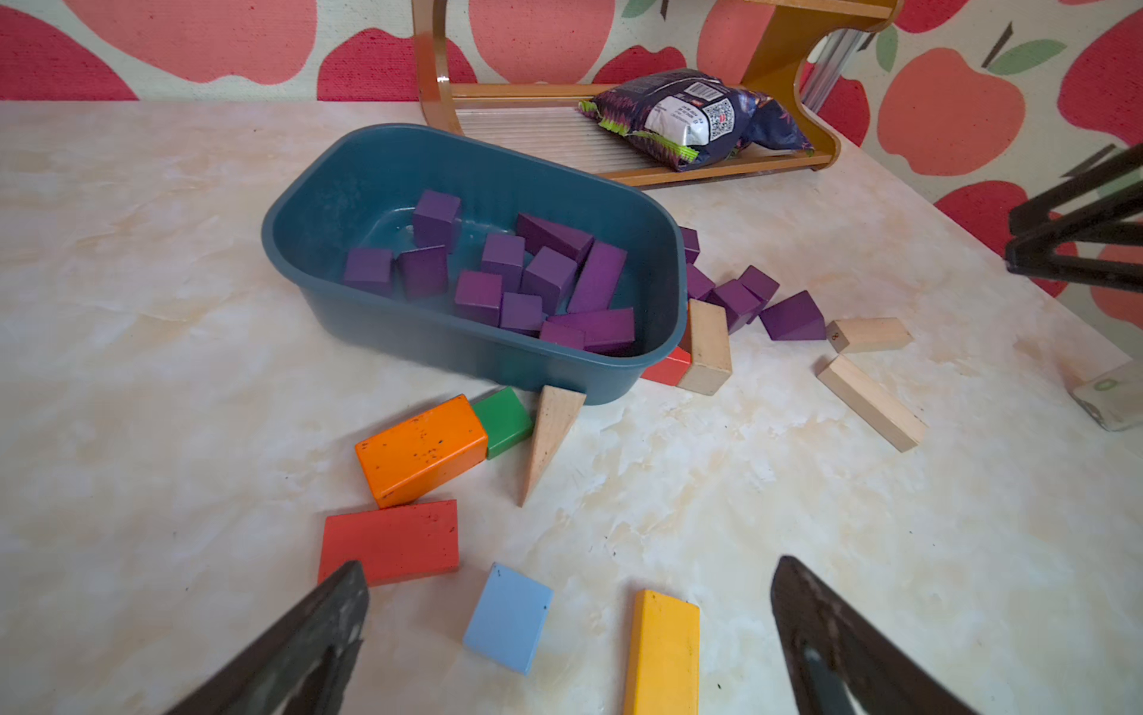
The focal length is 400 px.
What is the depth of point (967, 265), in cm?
48.3
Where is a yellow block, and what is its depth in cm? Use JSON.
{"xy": [660, 649], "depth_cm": 18.4}
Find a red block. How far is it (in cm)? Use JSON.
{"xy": [389, 537], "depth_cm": 18.8}
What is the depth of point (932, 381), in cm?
35.2
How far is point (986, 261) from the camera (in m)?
0.498
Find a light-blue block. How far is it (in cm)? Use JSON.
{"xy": [508, 616], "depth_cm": 16.7}
